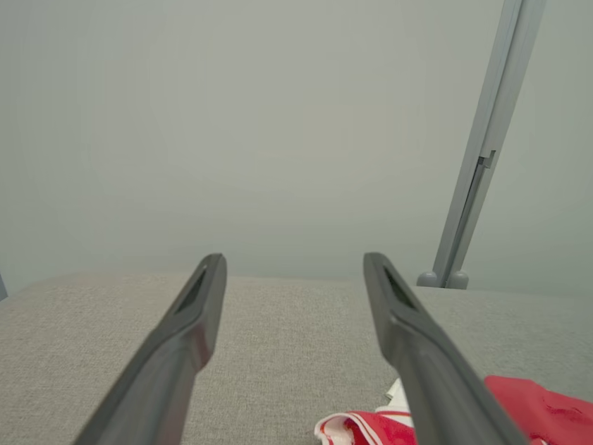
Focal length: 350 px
Query: What is the true 3D distance from the spot at [587, 75] to the spot at [564, 33]?
[1] 48 millimetres
[2] 86 millimetres
Result: [2]
Query: Give an estimate of the distance between the spot at [350, 381] and the spot at [300, 287].
[1] 157 millimetres
[2] 43 millimetres
[3] 102 millimetres
[4] 66 millimetres
Result: [1]
Query: Who is nearer to the camera, the spot at [587, 75] or the spot at [392, 395]?
[1] the spot at [392, 395]
[2] the spot at [587, 75]
Result: [1]
Query: What's the z-distance of the spot at [350, 381] from the camera?
[1] 414 millimetres
[2] 272 millimetres
[3] 632 millimetres
Result: [2]
Query: Is the spot at [564, 33] more distant from the camera than 1000 millimetres?
[1] No
[2] Yes
Result: [1]
Query: Is it the case that the spot at [39, 64] lies farther from the camera than the spot at [300, 287]?
[1] No
[2] Yes
Result: [2]
Query: Tell me the distance from the viewpoint to the spot at [351, 78].
[1] 128 millimetres
[2] 277 millimetres
[3] 597 millimetres
[4] 1288 millimetres
Result: [3]
Query: Please give distance of the spot at [351, 78] from the spot at [39, 64].
[1] 295 millimetres
[2] 165 millimetres
[3] 530 millimetres
Result: [3]
